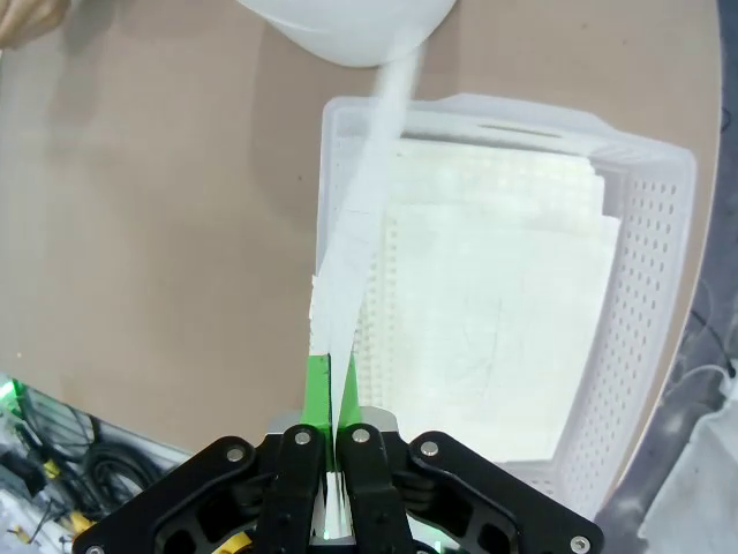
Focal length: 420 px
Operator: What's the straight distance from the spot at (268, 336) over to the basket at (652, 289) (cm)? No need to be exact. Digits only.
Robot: 28
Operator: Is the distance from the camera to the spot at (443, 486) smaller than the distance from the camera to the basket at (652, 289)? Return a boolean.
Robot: true
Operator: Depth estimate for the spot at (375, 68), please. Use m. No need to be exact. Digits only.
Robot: 0.26
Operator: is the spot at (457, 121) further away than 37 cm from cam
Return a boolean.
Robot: false
